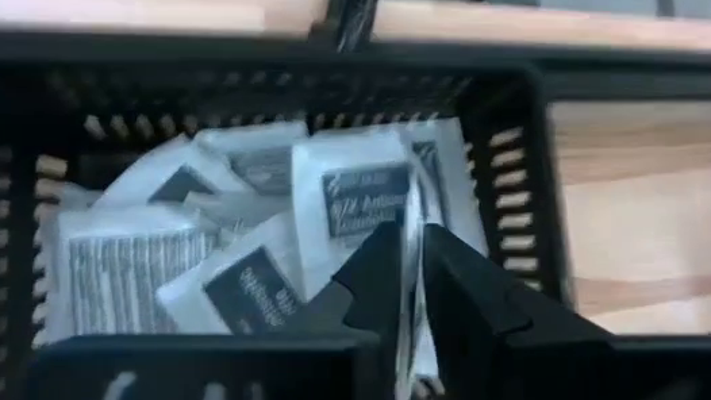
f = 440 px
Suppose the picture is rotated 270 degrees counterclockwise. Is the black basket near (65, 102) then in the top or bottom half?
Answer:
top
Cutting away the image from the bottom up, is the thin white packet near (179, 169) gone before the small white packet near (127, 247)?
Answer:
no
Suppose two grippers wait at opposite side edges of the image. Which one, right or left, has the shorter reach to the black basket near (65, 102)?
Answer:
left
